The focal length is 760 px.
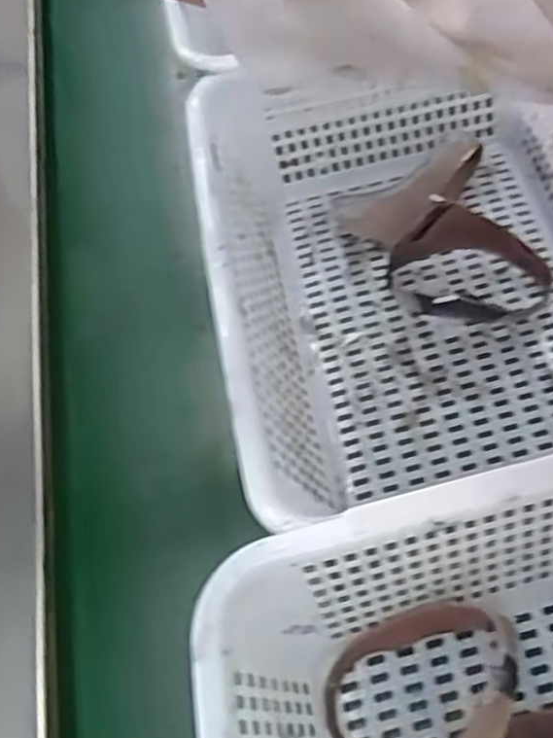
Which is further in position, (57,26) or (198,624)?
(57,26)

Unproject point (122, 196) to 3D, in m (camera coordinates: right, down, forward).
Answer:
(-0.138, -0.164, 0.747)

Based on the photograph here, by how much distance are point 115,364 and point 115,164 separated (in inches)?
7.35

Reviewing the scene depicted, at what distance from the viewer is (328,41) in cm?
31.5

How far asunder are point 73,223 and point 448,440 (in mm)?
411

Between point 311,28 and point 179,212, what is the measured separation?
18.90 inches

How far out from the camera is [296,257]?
0.617 meters

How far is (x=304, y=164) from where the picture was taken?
2.096 feet

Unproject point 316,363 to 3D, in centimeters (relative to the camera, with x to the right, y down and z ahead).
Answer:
(3.3, -0.5, 56.4)

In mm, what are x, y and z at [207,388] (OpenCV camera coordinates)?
(-65, 19, 811)

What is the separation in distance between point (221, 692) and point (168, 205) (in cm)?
52.0

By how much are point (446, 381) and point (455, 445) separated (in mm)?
51

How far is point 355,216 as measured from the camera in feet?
1.915

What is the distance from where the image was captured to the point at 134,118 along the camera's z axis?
0.735m

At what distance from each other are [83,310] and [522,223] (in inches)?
16.03

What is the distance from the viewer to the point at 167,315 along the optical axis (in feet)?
2.580

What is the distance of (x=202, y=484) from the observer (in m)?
0.795

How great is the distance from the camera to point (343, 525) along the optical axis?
38.3 centimetres

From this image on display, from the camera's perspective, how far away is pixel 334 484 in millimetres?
511
